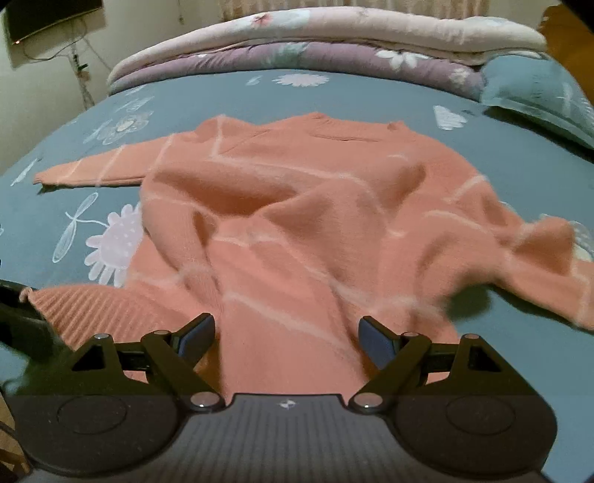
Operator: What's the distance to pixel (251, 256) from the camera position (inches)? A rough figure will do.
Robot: About 9 inches
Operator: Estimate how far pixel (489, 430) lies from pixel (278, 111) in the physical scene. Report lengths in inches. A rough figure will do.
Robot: About 21 inches
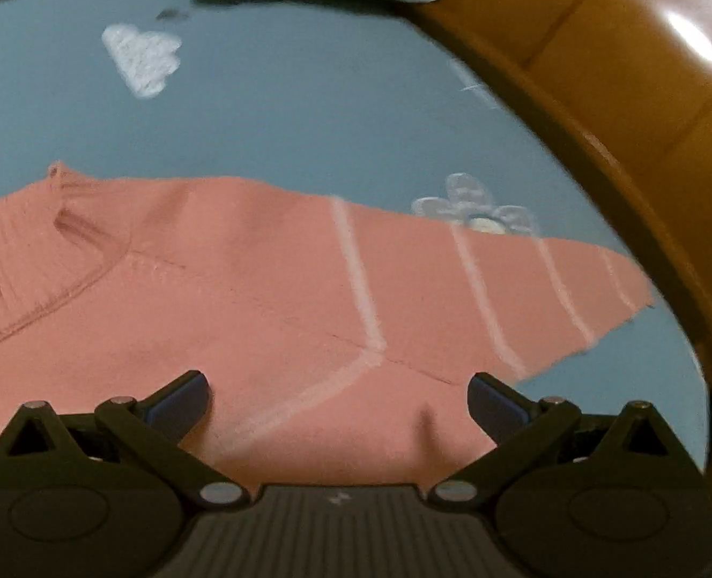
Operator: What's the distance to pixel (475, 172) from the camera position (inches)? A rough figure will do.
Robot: About 16 inches
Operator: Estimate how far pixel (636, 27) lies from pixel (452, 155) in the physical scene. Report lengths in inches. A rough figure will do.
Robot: About 16 inches
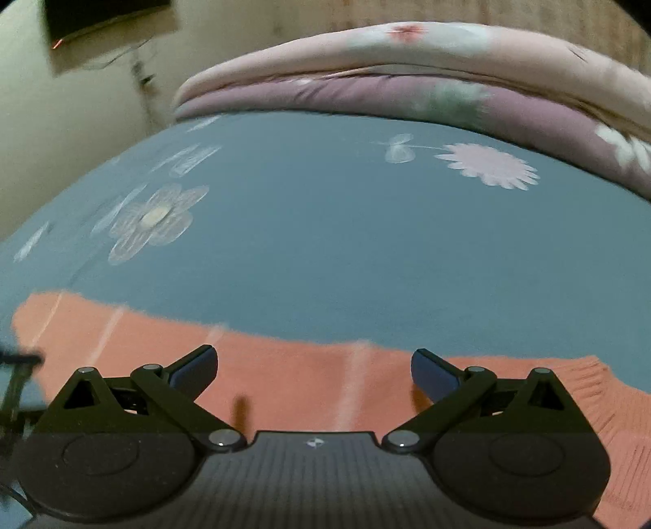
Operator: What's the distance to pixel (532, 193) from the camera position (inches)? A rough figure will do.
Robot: About 12 inches
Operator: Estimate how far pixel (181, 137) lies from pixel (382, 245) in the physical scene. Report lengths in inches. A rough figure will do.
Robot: About 27 inches
